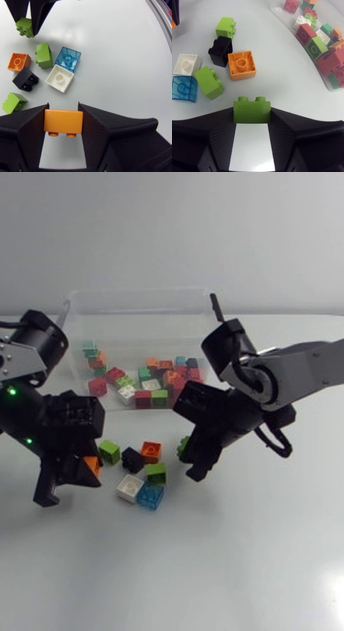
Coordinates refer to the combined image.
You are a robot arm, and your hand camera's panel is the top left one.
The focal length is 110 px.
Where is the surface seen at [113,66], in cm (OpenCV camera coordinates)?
(5.0, -3.3, 18.8)

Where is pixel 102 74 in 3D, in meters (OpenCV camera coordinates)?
(0.028, -0.019, 0.183)

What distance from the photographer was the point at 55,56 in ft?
0.590

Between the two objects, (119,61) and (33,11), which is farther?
(119,61)

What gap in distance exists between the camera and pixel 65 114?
3.49 inches

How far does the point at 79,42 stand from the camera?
189 millimetres

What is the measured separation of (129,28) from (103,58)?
10.8cm

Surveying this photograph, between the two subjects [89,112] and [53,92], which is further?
[53,92]

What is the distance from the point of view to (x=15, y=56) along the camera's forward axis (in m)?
0.153

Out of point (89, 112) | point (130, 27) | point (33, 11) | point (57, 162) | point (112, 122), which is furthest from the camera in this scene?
point (130, 27)

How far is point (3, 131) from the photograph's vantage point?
3.2 centimetres

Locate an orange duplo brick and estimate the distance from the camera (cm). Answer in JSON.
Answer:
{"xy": [63, 122], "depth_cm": 8.8}

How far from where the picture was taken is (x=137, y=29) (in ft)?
0.701

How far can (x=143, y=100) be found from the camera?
0.184 meters

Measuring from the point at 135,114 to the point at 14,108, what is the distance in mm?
198

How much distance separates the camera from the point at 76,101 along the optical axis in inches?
6.70

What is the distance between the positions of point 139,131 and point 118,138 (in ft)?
0.035

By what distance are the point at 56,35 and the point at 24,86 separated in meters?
0.116
